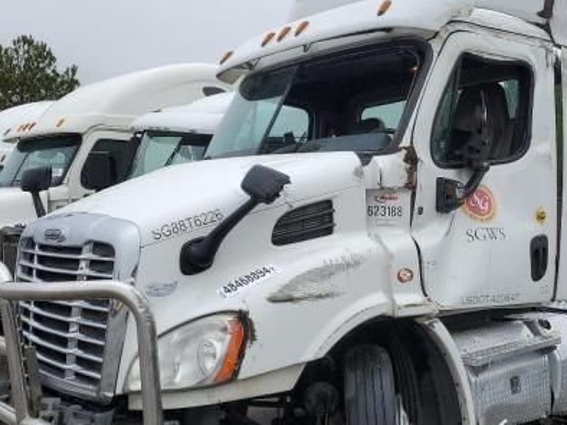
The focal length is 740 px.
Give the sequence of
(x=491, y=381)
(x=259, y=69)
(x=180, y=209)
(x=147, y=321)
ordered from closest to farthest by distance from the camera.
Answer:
(x=147, y=321)
(x=180, y=209)
(x=491, y=381)
(x=259, y=69)

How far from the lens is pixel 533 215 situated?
4542mm

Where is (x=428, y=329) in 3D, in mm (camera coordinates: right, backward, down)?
(754, -3786, 609)

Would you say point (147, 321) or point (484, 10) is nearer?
point (147, 321)

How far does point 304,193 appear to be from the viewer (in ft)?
11.8

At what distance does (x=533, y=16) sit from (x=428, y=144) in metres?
1.43

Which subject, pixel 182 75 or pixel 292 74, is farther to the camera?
pixel 182 75

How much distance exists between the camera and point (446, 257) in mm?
4048

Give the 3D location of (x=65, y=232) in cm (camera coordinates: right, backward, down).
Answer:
(-101, -356, 10)

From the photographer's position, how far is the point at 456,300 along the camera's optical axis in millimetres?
4075

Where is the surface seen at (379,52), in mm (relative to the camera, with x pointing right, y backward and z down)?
(557, -4269, -928)

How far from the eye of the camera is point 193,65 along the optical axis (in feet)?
34.7

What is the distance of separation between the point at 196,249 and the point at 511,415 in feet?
7.18

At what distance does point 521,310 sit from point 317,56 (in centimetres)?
211

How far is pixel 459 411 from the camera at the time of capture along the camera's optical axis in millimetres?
3833

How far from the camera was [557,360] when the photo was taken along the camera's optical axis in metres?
4.45

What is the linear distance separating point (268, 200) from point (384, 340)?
1.21 m

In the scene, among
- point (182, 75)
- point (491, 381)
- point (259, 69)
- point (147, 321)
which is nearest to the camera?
point (147, 321)

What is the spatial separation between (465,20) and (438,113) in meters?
0.61

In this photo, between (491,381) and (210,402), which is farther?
(491,381)

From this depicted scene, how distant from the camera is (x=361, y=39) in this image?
13.8 feet

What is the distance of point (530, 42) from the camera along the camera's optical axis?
4.59 metres

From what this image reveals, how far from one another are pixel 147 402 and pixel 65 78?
3137 centimetres
